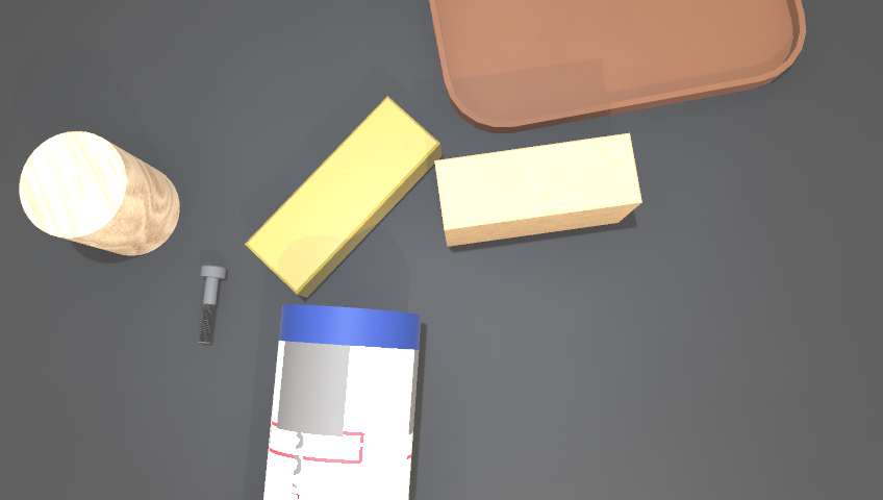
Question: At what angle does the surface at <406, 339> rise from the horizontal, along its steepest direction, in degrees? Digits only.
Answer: 60

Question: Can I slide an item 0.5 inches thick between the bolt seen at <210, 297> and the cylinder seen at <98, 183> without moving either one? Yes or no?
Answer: Yes

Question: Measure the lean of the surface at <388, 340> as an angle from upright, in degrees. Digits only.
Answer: 50

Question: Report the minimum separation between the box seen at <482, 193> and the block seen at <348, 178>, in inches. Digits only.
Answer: 0.4

